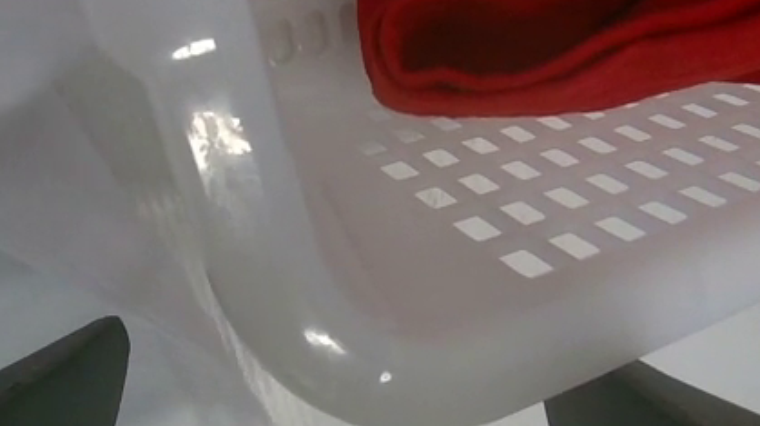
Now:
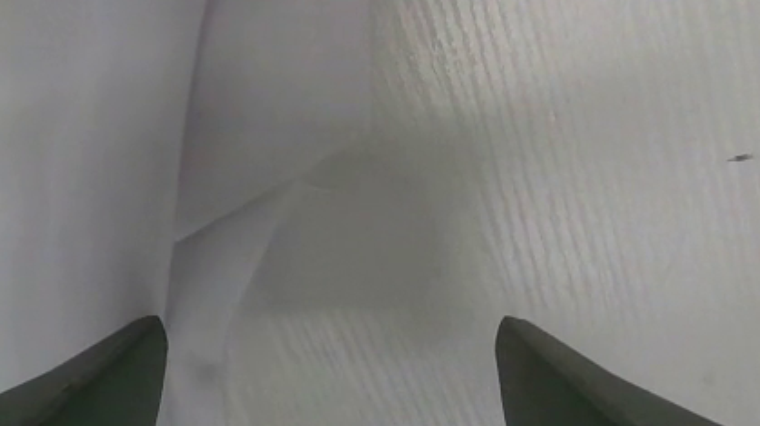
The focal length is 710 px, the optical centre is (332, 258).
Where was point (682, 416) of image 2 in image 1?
on the gripper
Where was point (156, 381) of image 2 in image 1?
on the gripper
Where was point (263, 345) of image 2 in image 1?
out of view
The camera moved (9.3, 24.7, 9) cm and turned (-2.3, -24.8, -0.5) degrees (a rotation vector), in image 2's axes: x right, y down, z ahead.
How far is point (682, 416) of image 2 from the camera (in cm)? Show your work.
Match in image 1: it moves with the camera, so can't triangulate
Depth by eye ≈ 9.4 cm
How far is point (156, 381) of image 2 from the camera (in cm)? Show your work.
Match in image 1: it moves with the camera, so can't triangulate
Depth by eye ≈ 14.6 cm
